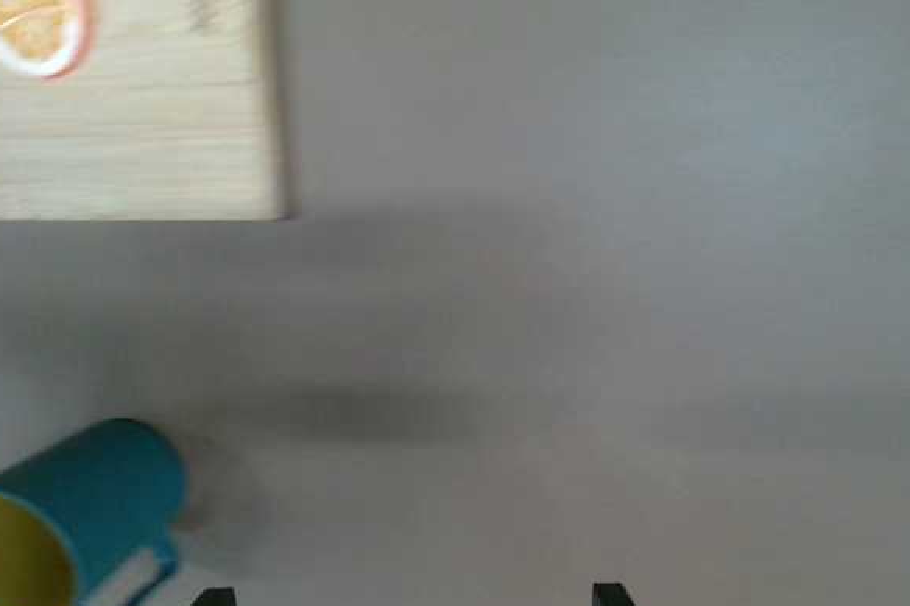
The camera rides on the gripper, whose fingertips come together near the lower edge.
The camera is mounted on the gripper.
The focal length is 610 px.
Straight-line range from the fingertips to the cup: 22.0 cm.
